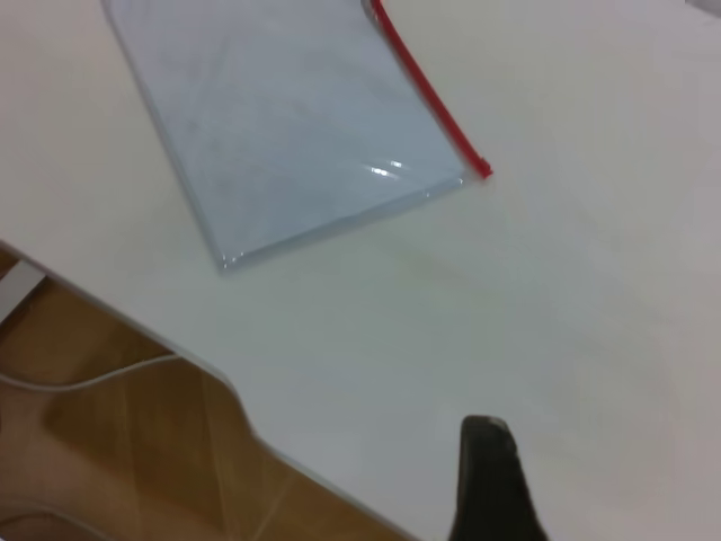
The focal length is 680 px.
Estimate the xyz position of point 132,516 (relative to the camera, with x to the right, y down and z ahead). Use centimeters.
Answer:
(-37.2, 40.4, 115.9)

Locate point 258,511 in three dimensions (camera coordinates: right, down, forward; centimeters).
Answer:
(-16.4, 40.2, 117.9)

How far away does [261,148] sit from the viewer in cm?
56.1

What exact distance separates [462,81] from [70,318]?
971mm

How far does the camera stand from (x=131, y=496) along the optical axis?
1173mm

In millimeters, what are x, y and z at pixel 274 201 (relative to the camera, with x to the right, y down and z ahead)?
(-63, -59, 539)

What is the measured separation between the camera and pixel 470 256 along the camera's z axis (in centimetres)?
53.4

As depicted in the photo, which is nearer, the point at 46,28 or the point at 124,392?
the point at 46,28

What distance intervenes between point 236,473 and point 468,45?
85.3 centimetres

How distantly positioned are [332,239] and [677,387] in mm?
274

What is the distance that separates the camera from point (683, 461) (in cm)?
47.5

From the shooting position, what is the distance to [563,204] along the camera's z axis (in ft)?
1.853

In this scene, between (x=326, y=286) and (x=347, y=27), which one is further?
(x=347, y=27)

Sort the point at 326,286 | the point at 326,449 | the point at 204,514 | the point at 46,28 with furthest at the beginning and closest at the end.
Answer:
1. the point at 204,514
2. the point at 46,28
3. the point at 326,286
4. the point at 326,449

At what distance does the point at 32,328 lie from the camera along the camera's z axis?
50.85 inches

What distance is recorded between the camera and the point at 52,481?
1.173 meters

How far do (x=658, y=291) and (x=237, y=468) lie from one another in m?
0.866

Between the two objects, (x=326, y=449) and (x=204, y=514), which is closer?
(x=326, y=449)

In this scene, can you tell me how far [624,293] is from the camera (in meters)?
0.532

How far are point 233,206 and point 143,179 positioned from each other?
7.4cm

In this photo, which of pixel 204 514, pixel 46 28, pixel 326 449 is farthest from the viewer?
pixel 204 514

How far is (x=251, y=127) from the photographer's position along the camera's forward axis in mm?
569

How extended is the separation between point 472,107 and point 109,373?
3.006 feet
